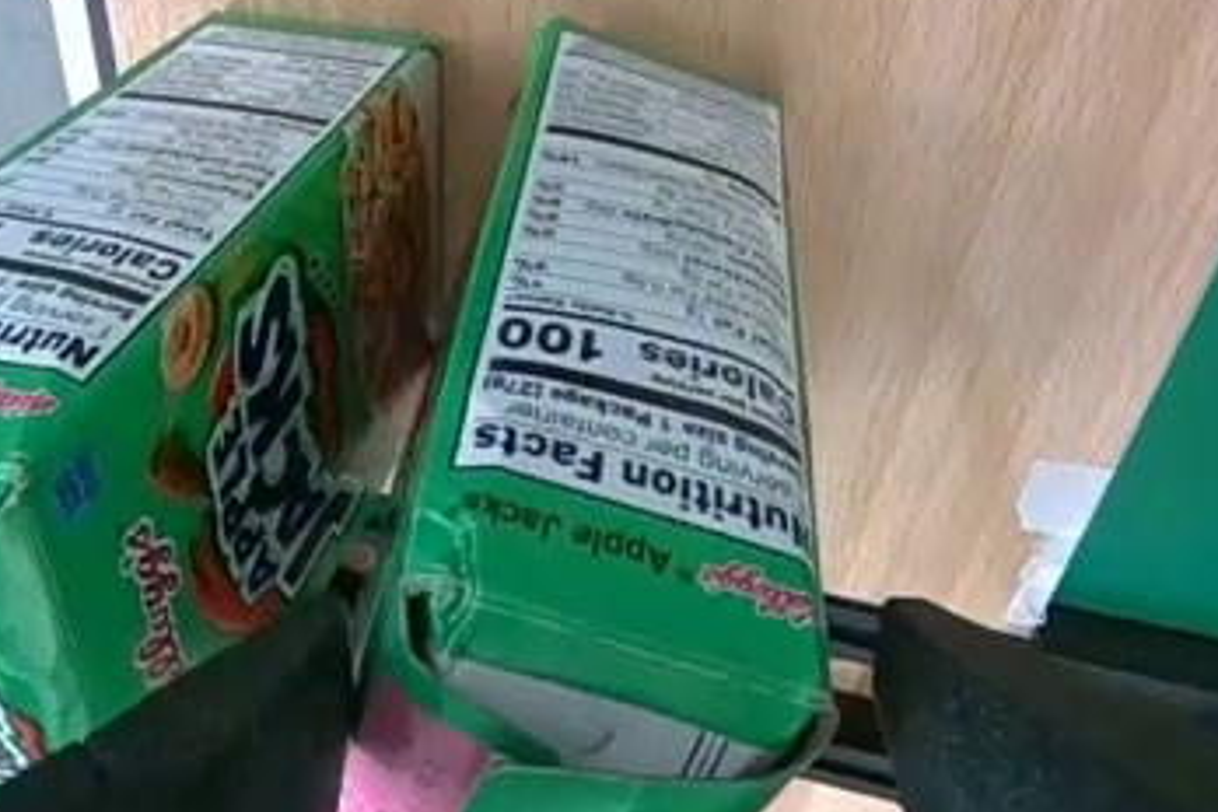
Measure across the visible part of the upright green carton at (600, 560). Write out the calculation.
Physical span ≈ 3.7 cm
Edges: (407, 501), (825, 629)
Apparent span = √((825 − 407)² + (629 − 501)²) = 437 px
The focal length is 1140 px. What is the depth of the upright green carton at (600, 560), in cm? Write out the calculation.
Depth = focal length × physical span ÷ apparent span = 1140 × 3.7 ÷ 437 = 9.7 cm
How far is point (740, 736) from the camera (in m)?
0.092
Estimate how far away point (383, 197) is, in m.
0.175
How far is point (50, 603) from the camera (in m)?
0.111
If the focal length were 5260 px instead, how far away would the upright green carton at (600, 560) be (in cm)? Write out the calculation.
Depth = focal length × physical span ÷ apparent span = 5260 × 3.7 ÷ 437 = 44.5 cm
